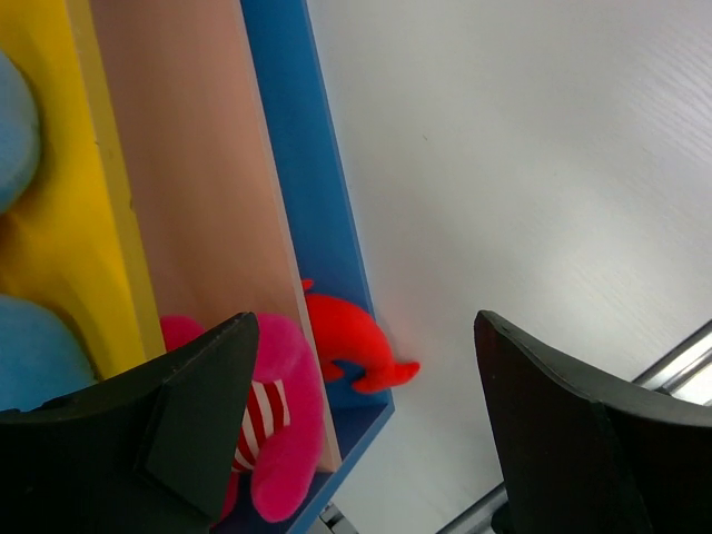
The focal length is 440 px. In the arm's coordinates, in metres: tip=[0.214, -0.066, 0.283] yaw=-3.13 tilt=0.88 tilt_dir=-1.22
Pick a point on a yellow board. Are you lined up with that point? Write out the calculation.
Yellow board: at (70, 241)
Where the gripper would land if it went straight down: (477, 274)
Offset right in the picture: about -0.138 m
Offset up in the picture: about 0.029 m
Picture right, in the arm's axes = (cos(yaw), sin(yaw)) = (cos(-3.13), sin(-3.13)) = (-1.000, -0.012)
Picture up, in the arm's axes = (-sin(yaw), cos(yaw)) = (0.012, -1.000)
Move = offset right * picture right + offset up * picture up = -0.138 * (-1.000, -0.012) + 0.029 * (0.012, -1.000) = (0.138, -0.027) m
Goal = tip + move = (0.214, -0.066) + (0.138, -0.027) = (0.352, -0.093) m
Distance to move = sqrt(0.138^2 + (-0.027)^2) = 0.141 m
Lined up (within 0.02 m)? 0.141 >= 0.02, so no
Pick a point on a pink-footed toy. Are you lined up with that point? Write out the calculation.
Pink-footed toy: at (280, 442)
Where the gripper would land if it went straight down: (477, 274)
Offset right in the picture: about -0.078 m
Offset up in the picture: about -0.084 m
Picture right, in the arm's axes = (cos(yaw), sin(yaw)) = (cos(-3.13), sin(-3.13)) = (-1.000, -0.012)
Picture up, in the arm's axes = (-sin(yaw), cos(yaw)) = (0.012, -1.000)
Move = offset right * picture right + offset up * picture up = -0.078 * (-1.000, -0.012) + (-0.084) * (0.012, -1.000) = (0.077, 0.085) m
Goal = tip + move = (0.214, -0.066) + (0.077, 0.085) = (0.291, 0.019) m
Distance to move = sqrt(0.077^2 + 0.085^2) = 0.115 m
Lined up (within 0.02 m)? 0.115 >= 0.02, so no
